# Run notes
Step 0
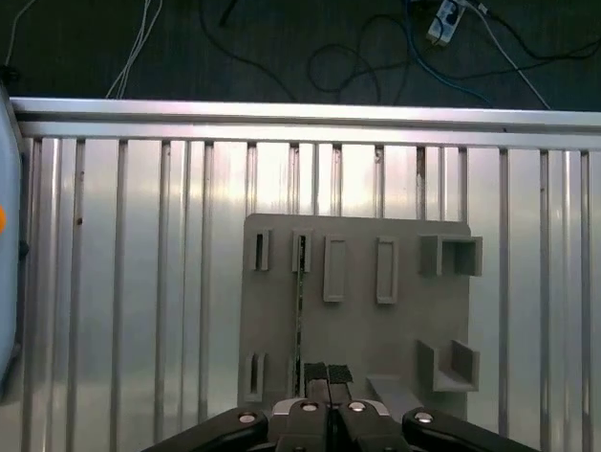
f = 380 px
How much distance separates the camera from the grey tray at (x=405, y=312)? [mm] 341
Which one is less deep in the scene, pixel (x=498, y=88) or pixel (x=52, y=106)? pixel (x=52, y=106)
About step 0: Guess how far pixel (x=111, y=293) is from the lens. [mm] 342
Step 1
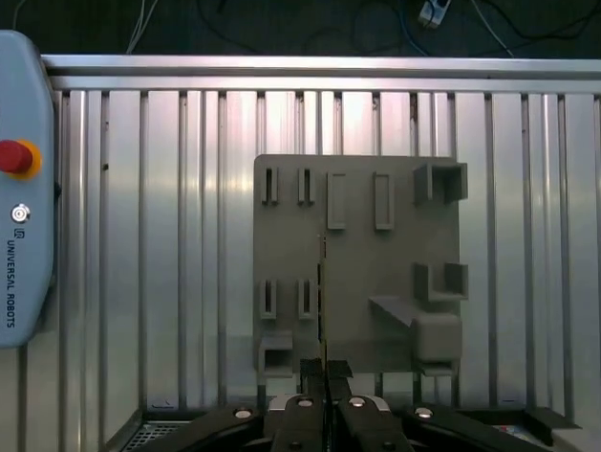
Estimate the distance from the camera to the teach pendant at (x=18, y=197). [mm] 343
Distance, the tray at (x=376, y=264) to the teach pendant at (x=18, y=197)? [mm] 343
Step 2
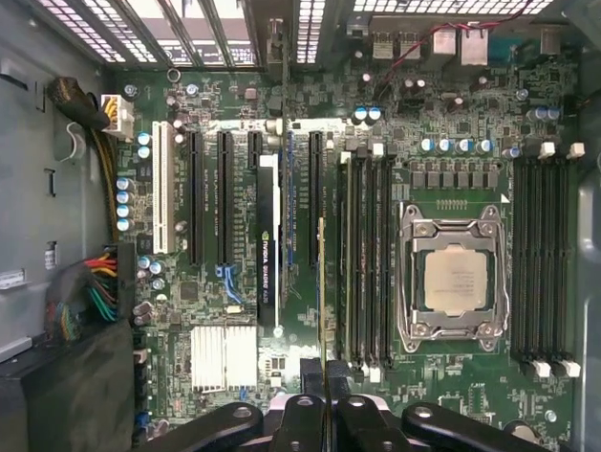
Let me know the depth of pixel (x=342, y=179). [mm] 260
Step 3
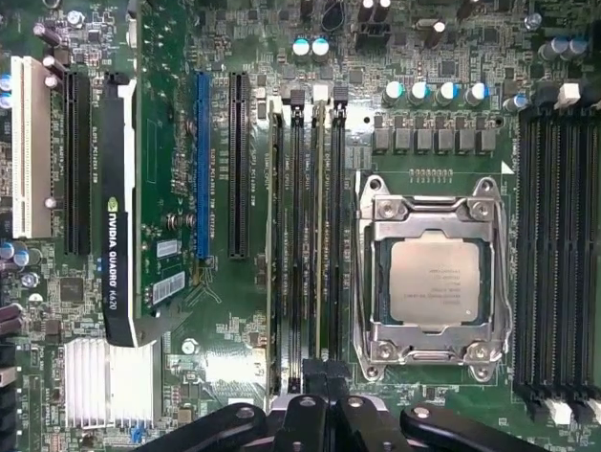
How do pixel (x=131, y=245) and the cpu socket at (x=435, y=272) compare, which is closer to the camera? pixel (x=131, y=245)
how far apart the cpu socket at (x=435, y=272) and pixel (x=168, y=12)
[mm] 159
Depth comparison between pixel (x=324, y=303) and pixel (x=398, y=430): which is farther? pixel (x=324, y=303)
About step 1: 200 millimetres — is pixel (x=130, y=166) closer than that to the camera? no
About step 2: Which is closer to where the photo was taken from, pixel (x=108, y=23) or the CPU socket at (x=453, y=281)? pixel (x=108, y=23)
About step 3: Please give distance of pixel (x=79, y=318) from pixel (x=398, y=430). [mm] 169
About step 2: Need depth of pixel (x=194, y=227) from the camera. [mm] 253
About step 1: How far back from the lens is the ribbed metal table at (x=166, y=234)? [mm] 380
